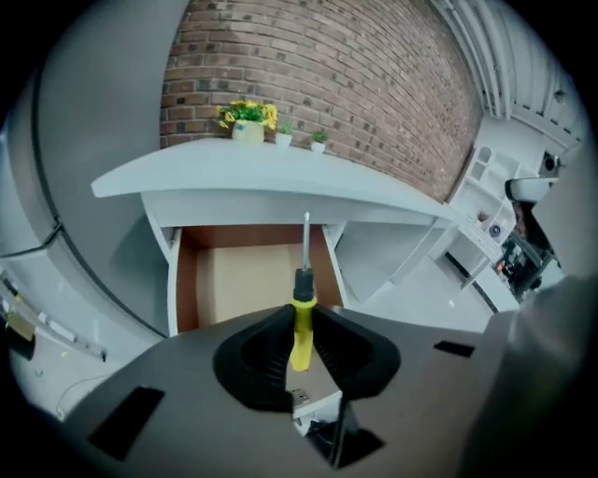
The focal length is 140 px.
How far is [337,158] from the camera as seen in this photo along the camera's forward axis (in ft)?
2.174

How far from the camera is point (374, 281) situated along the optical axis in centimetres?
76.3

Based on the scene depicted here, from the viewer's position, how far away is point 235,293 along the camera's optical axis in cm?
27.0

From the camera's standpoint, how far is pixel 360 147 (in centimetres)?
70.7

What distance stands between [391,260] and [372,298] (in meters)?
0.372

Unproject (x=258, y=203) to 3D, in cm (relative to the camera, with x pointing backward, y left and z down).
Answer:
(-16.8, 5.1, -4.2)

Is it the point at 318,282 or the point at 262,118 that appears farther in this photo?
the point at 262,118

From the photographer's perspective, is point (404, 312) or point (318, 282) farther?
point (404, 312)

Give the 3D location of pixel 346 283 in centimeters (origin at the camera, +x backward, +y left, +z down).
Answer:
(-96.9, -34.1, 33.3)

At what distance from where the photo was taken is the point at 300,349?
0.107 metres

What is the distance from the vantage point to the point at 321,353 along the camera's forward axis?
8.6 cm

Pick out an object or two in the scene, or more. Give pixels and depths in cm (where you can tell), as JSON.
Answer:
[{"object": "yellow flower pot", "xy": [248, 119], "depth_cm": 39.2}, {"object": "screwdriver", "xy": [301, 314], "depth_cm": 9.9}, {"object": "brick wall", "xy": [327, 74]}, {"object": "white table", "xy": [270, 182]}, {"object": "open wooden drawer", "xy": [244, 281], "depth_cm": 28.9}]

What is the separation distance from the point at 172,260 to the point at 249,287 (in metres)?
0.161

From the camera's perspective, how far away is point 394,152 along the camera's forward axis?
31.37 inches

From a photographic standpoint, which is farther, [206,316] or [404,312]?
[404,312]

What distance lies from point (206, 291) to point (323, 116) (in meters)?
0.814

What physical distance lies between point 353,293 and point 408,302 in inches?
20.74

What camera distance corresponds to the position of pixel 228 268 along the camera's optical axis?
288 millimetres
